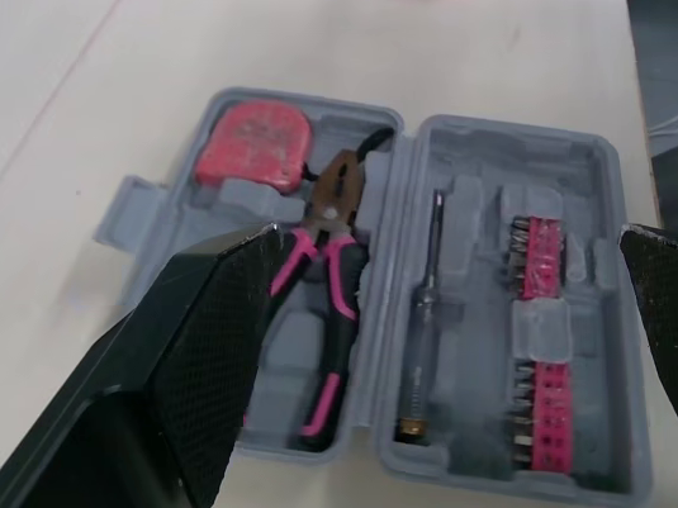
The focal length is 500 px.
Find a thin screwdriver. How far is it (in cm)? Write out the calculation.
Location: (423, 318)
Opposite edges: (411, 444), (434, 193)
Size in pixels = sqrt((434 - 411)^2 + (444 - 193)^2) = 252 px
Actual size ≈ 12.9 cm
Depth = focal length * actual size / size in pixels = 500 * 12.9 / 252 = 25.6 cm
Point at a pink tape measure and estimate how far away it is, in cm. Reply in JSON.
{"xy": [255, 147], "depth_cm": 28.7}
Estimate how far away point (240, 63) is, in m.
0.346
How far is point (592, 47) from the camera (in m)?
0.378
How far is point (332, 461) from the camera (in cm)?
21.7
